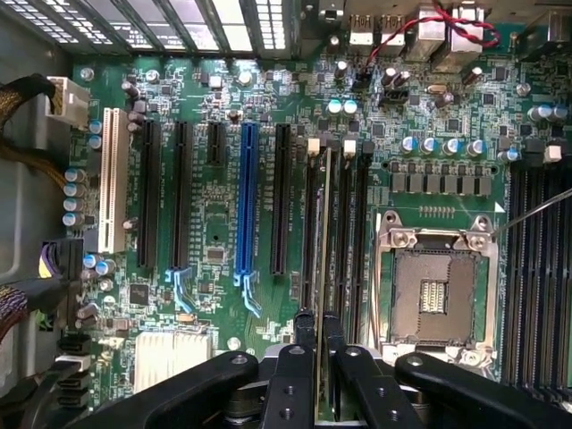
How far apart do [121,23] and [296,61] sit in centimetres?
9.9

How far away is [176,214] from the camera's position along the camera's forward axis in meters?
0.213

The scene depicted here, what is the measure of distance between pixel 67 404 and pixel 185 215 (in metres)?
0.138

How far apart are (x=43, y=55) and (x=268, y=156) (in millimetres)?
146

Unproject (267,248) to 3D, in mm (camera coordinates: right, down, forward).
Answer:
(-11, 19, 218)

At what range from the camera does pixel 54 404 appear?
0.703 ft

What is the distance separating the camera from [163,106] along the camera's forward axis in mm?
219

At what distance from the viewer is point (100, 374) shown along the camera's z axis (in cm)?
22.1

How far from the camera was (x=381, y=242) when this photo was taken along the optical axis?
0.701 ft

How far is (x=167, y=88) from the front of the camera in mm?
219

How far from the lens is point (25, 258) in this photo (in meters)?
0.198

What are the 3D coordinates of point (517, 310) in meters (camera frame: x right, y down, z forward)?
(0.142, 0.056, 0.212)

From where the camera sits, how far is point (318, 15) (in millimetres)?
193

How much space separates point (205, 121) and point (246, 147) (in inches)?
1.31

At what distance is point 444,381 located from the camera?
0.297 ft

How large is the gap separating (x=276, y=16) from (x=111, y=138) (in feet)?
0.382

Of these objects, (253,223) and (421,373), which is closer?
(421,373)

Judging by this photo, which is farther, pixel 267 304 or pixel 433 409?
pixel 267 304

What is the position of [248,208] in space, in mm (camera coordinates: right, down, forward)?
(-23, -6, 212)

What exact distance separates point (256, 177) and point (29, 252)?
138mm

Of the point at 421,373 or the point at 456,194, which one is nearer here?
the point at 421,373
